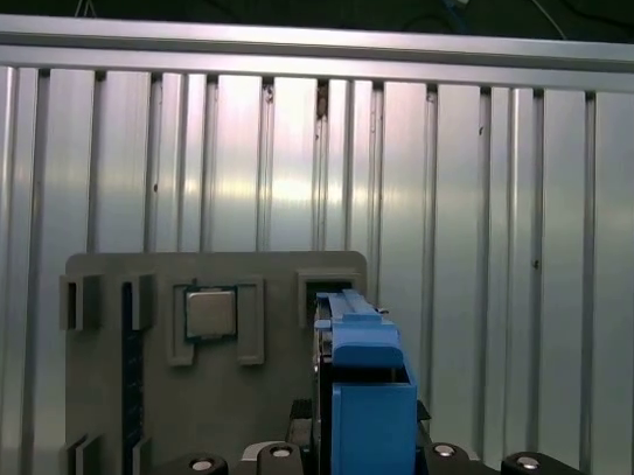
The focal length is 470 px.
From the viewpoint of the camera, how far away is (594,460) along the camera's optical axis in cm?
33.1

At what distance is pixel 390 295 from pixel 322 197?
0.086m

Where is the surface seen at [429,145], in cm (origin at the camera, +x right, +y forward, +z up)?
(8.3, 34.2, 6.8)

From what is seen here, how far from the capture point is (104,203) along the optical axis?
332 millimetres

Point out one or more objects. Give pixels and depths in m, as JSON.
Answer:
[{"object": "small square silver chip", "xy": [211, 313], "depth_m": 0.312}, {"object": "disk", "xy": [362, 390], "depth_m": 0.112}, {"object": "fixture tray", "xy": [106, 425], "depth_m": 0.314}]

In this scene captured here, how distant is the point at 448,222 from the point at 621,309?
145 mm

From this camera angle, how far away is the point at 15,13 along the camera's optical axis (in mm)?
1184

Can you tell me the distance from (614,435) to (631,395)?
32 mm

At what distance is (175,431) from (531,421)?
0.835 ft

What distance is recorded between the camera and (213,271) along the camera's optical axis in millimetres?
320

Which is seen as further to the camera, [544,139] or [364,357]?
[544,139]

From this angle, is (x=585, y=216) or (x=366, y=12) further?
(x=366, y=12)

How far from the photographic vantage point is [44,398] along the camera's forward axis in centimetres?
32.4

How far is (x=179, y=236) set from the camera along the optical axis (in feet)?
1.088

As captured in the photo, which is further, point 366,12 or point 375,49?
point 366,12

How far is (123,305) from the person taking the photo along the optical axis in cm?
29.6

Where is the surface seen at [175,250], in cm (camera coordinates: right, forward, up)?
(-10.0, 33.0, -0.9)

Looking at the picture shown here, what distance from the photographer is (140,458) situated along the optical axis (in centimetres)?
29.8
